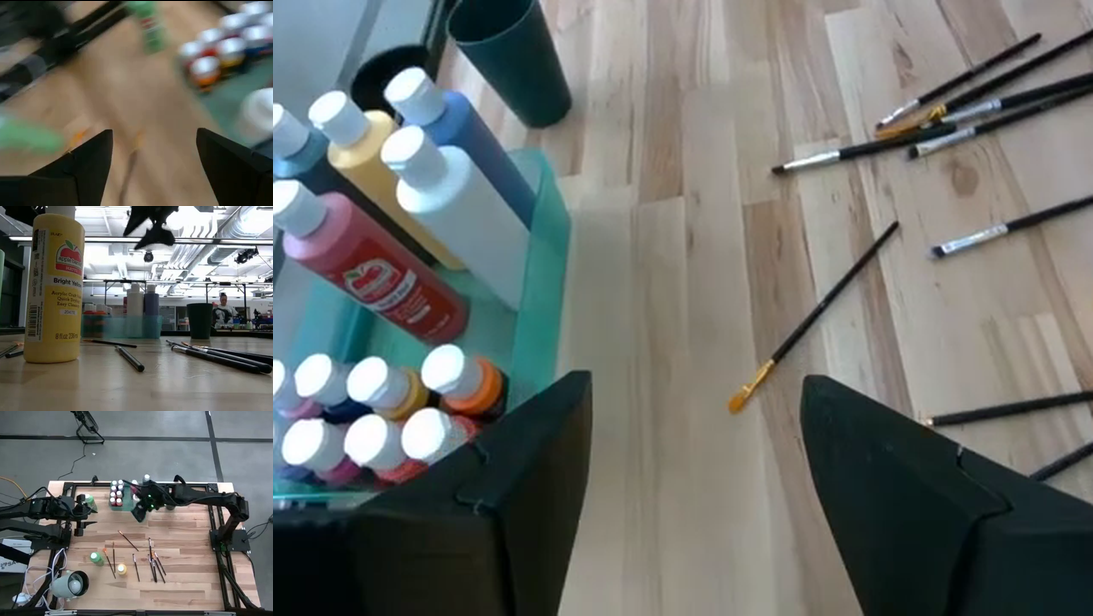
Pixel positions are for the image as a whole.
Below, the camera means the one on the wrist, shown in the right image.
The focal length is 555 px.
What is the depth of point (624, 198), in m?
0.456
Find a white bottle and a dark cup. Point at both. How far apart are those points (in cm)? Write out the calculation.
White bottle: pixel (451, 189), depth ≈ 31.3 cm
Dark cup: pixel (511, 61), depth ≈ 44.9 cm
Gap across the image ≈ 13.5 cm
Depth gap = 44.9 - 31.3 = 13.6 cm
Distance = √(gap across the image² + depth gap²) = √(13.5² + 13.6²) = 19.2 cm
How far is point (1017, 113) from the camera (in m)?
0.386
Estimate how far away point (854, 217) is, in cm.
38.9
